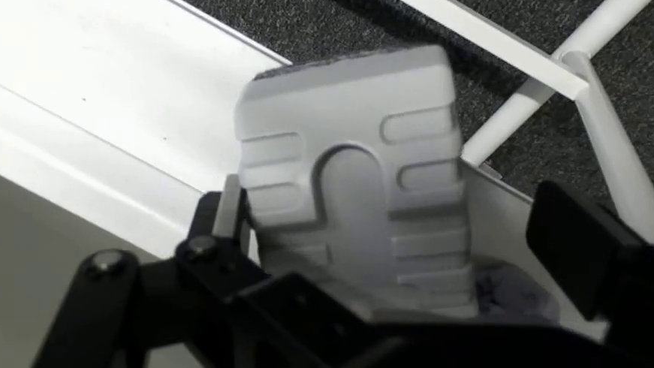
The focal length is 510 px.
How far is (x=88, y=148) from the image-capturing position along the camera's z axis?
0.642 feet

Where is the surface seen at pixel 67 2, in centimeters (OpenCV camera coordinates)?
(-9.2, -6.5, 17.6)

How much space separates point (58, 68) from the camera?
0.184 meters

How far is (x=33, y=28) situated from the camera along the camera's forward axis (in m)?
0.179

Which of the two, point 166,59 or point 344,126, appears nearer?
point 344,126

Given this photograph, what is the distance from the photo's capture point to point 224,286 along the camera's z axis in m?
0.109

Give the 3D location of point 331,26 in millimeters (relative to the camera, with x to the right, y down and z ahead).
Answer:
(5, -257, 852)

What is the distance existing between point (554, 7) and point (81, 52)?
0.762 m

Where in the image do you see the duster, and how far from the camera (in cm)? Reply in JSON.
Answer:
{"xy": [353, 117], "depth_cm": 14.4}

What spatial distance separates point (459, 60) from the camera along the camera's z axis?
2.783 feet

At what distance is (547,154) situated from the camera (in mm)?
930

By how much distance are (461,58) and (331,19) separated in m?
0.215

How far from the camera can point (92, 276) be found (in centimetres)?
10.9

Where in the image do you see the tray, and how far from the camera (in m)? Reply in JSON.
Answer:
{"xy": [121, 76], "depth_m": 0.186}

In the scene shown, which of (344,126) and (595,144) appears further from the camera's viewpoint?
(595,144)

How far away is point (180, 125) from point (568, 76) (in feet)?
1.829

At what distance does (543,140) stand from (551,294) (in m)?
0.766

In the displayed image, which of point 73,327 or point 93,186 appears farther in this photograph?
point 93,186

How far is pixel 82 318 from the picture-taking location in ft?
0.318
